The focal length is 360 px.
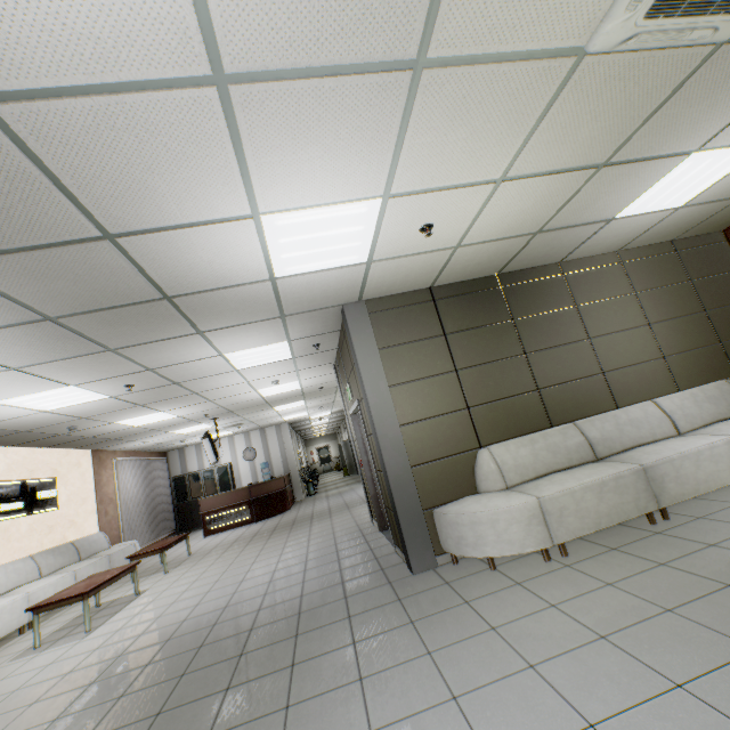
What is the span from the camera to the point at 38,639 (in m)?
5.02

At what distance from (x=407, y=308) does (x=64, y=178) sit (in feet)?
11.8

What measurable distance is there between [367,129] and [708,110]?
2.80 metres

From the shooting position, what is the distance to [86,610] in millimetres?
5148

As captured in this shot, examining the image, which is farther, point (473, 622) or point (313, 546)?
point (313, 546)

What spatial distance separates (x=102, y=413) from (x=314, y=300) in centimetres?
522

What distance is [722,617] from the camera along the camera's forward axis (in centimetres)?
216

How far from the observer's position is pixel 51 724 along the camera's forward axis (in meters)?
2.94

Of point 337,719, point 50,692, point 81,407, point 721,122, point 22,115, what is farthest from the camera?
point 81,407

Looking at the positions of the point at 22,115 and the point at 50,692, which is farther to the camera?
the point at 50,692

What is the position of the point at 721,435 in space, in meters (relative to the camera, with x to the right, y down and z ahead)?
(4.02, 0.79, 4.12)

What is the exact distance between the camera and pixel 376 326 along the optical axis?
4.73m

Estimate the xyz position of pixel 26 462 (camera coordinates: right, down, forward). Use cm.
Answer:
(-726, 209, 784)

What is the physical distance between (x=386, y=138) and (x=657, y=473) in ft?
13.5

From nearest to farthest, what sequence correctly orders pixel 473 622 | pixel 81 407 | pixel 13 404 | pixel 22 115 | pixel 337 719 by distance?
pixel 22 115 < pixel 337 719 < pixel 473 622 < pixel 13 404 < pixel 81 407

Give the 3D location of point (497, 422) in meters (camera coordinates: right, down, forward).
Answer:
(1.68, 0.73, 4.61)

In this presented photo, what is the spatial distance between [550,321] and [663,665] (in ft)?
12.9

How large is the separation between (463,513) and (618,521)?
59.0 inches

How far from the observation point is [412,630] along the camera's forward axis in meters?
2.92

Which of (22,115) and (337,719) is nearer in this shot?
(22,115)

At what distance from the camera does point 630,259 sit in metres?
5.47

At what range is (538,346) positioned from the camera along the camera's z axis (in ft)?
16.2

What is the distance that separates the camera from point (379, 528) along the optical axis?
20.9ft
